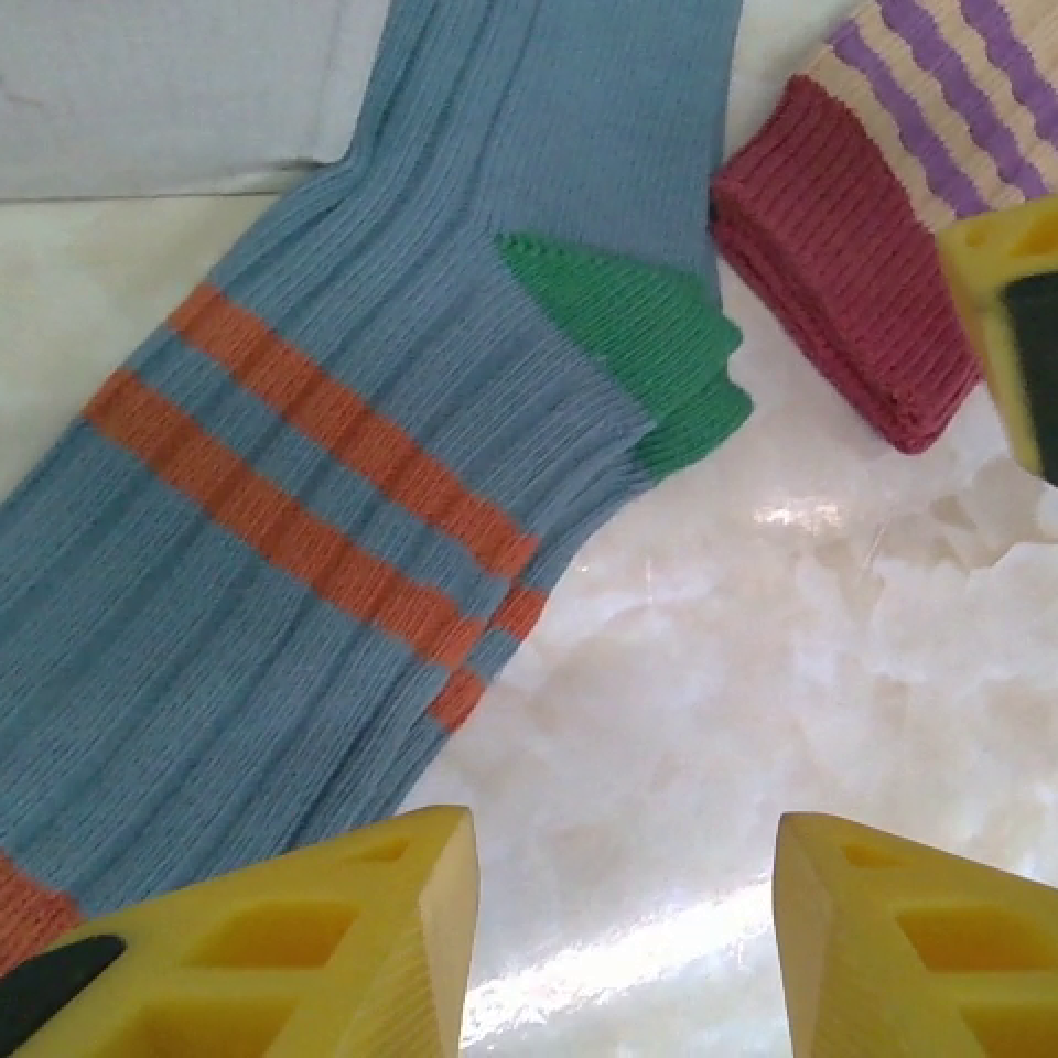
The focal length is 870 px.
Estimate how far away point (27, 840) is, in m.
0.128
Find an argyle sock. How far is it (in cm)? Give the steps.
Position in the image: (406, 391)
Edges: (94, 399), (444, 681)
Apparent span = √((444 − 94)² + (681 − 399)²) = 449 px
Real span ≈ 7.3 cm
Distance from the camera = focal length × real span / apparent span = 870 × 7.3 / 449 = 14.1 cm
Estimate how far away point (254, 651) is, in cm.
14.1
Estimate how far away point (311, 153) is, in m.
0.148
